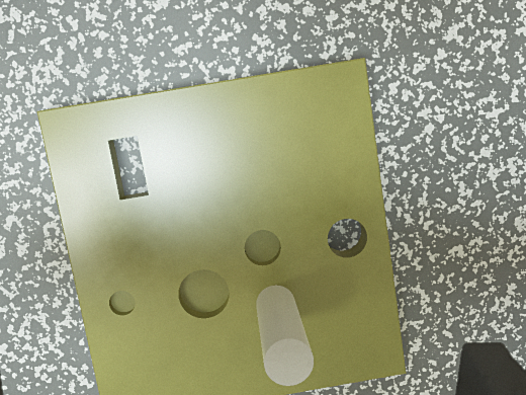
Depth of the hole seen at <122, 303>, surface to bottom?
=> 0.004 metres
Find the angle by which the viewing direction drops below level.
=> 81 deg
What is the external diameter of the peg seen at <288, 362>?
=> 0.014 metres
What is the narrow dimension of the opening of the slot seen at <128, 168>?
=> 0.010 metres
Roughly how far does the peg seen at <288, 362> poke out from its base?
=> 0.053 metres
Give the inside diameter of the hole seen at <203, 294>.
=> 0.019 metres
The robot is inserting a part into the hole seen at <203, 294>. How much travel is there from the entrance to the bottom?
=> 0.007 metres
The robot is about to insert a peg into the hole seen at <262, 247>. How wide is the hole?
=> 0.013 metres
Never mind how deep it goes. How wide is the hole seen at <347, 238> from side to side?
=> 0.015 metres
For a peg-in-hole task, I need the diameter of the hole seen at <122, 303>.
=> 0.009 metres
